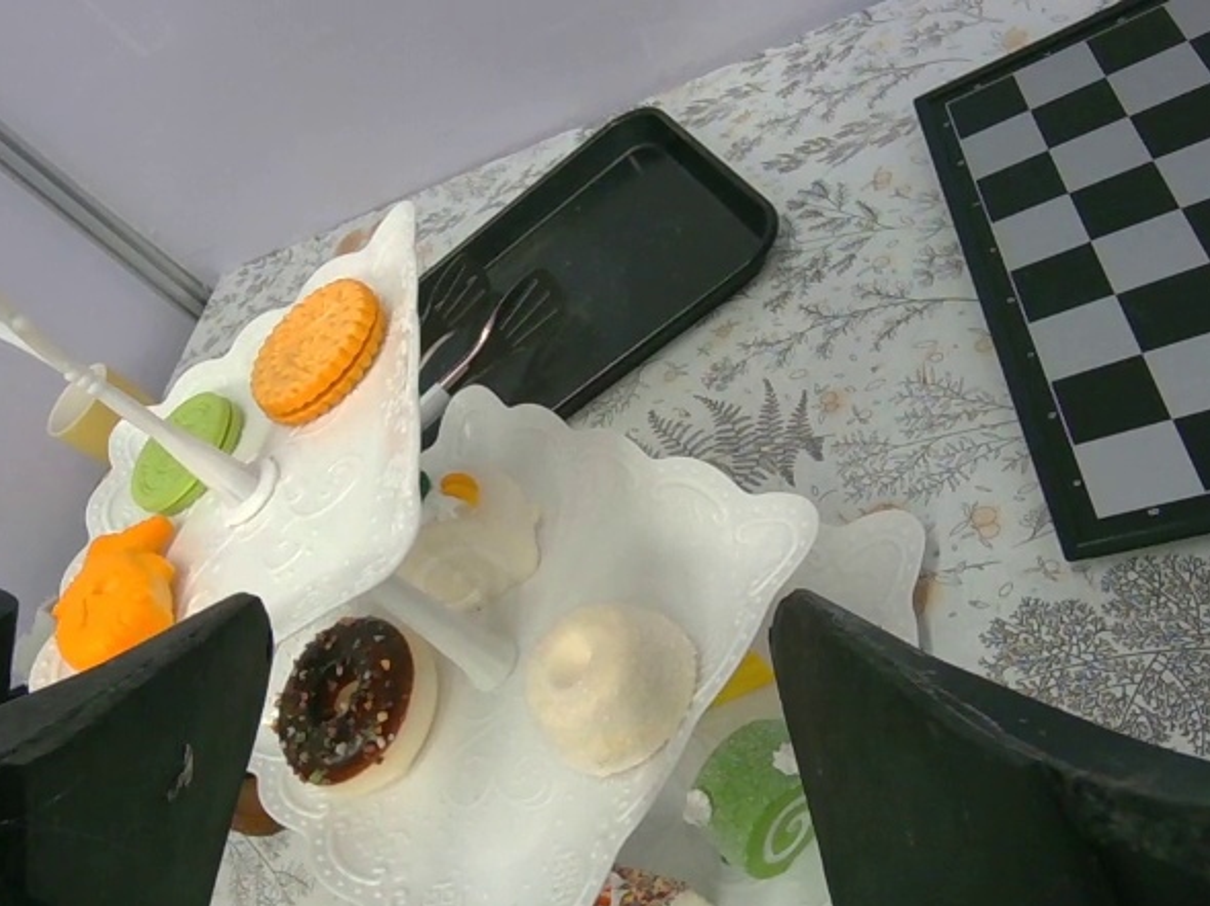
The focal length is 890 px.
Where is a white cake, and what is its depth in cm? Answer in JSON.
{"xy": [612, 681], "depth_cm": 26.4}
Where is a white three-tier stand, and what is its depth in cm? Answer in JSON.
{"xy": [550, 820], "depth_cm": 28.9}
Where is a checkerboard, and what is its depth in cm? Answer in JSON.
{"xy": [1206, 246], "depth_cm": 37.9}
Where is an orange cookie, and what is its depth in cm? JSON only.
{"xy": [327, 349], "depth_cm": 25.3}
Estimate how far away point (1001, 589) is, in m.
0.376
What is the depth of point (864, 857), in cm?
11.1
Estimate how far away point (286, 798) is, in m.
0.344
